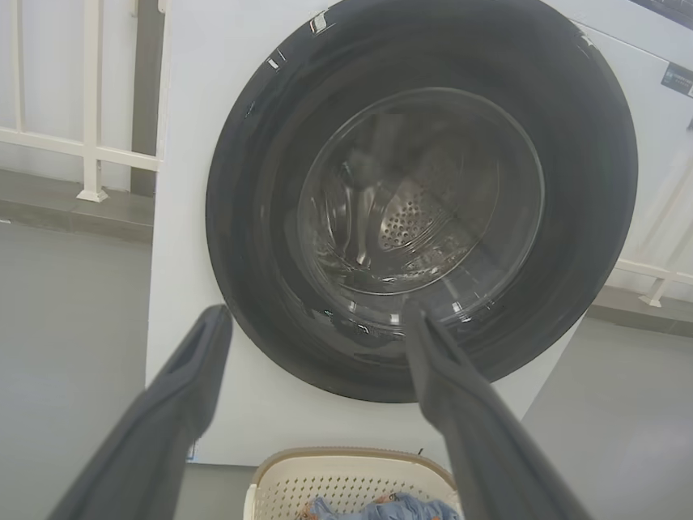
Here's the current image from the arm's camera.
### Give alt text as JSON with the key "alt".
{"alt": "Two gripper fingers in front of a white front-loading washing machine, with a basket of clothes below"}

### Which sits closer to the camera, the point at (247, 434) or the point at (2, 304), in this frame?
The point at (247, 434) is the nearer one.

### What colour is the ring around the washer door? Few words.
dark grey or black

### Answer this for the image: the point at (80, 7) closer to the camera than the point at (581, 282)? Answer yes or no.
No

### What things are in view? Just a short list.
washing machine, laundry basket, clothes, railings, gripper fingers

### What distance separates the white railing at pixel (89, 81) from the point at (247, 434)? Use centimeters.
Looks like 112.5 centimetres.

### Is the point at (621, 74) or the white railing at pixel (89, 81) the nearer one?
Looks like the point at (621, 74).

